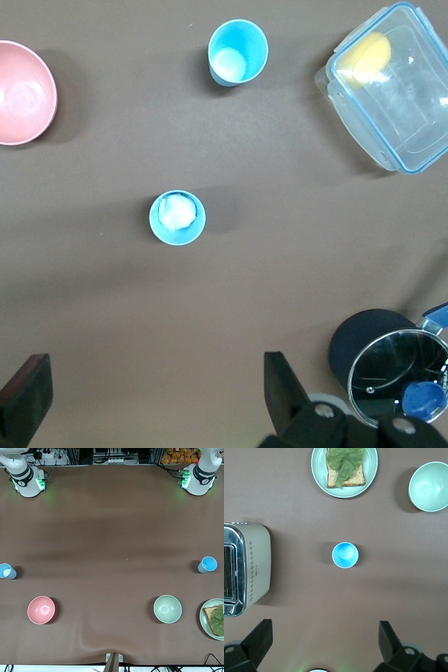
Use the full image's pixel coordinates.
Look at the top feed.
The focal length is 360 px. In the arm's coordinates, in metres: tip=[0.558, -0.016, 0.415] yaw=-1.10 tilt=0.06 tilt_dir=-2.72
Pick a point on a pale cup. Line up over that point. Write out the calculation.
Pale cup: at (178, 218)
Where the gripper would land: (174, 218)
Error right in the picture ≈ 0.006 m
Error up in the picture ≈ 0.000 m
Picture right, in the arm's axes = (cos(yaw), sin(yaw)) = (cos(-1.10), sin(-1.10)) = (0.454, -0.891)
Picture up, in the arm's axes = (-sin(yaw), cos(yaw)) = (0.891, 0.454)
Move = error right × picture right + error up × picture up = 0.006 × (0.454, -0.891) + 0.000 × (0.891, 0.454) = (0.003, -0.005) m
Goal = tip + move = (0.558, -0.016) + (0.003, -0.005) = (0.561, -0.021) m
Length of the move = √(0.003² + (-0.005)²) = 0.006 m
Lined up before the move (within 0.02 m)? 0.006 < 0.02, so yes
